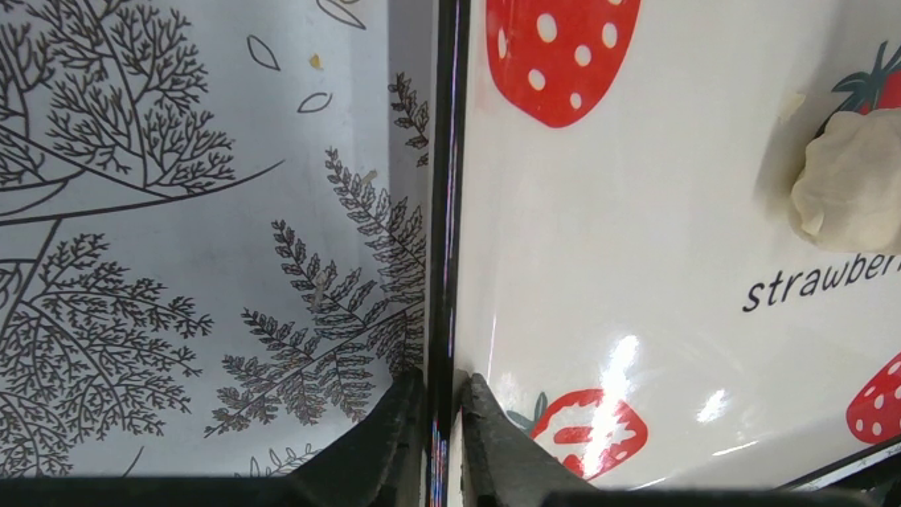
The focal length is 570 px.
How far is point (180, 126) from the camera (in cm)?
9.9
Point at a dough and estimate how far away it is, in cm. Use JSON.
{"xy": [875, 193], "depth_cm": 16.0}
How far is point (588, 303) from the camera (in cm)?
16.3
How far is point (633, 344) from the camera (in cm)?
18.0
